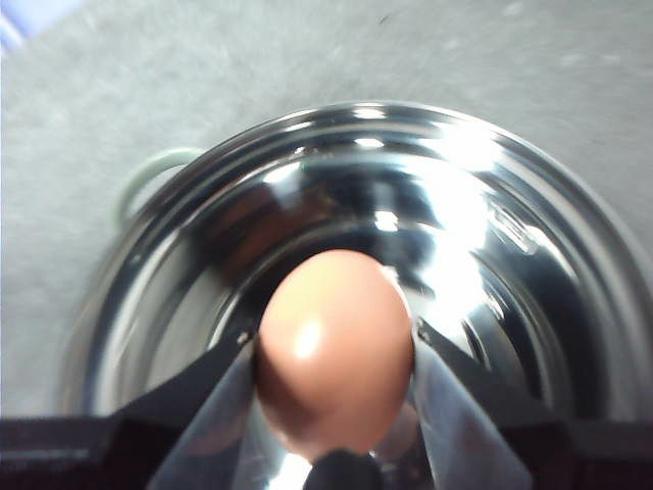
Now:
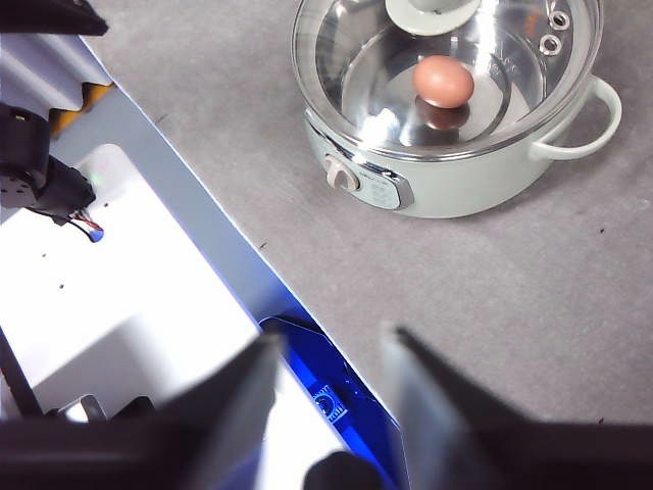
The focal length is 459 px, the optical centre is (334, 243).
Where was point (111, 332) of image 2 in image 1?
out of view
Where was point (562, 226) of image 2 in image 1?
out of view
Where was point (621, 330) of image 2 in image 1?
out of view
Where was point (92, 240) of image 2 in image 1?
out of view
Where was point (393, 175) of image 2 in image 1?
out of view
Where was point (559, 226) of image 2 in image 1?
out of view
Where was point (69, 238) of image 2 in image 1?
out of view
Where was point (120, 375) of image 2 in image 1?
out of view
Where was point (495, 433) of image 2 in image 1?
on the gripper
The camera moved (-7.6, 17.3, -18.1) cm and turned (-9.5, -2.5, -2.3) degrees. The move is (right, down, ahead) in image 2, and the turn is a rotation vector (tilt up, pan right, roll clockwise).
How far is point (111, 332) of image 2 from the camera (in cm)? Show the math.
In image 1: out of view, so can't triangulate
Depth ≈ 47.6 cm
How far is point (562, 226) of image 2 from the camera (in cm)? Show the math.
In image 1: out of view, so can't triangulate
Depth ≈ 43.1 cm
